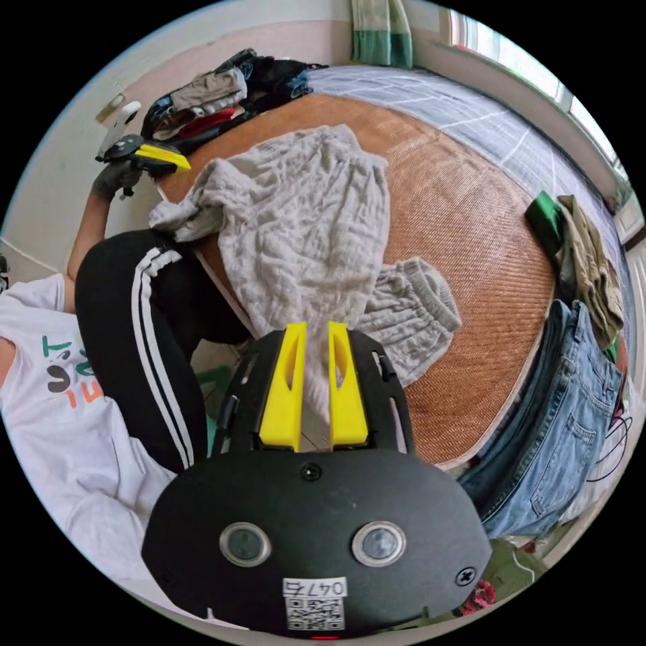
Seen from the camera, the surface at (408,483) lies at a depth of 4.0 cm.
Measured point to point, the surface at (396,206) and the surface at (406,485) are 32.9 cm apart.
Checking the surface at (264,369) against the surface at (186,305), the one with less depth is the surface at (264,369).
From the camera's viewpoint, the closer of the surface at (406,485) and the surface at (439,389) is the surface at (406,485).
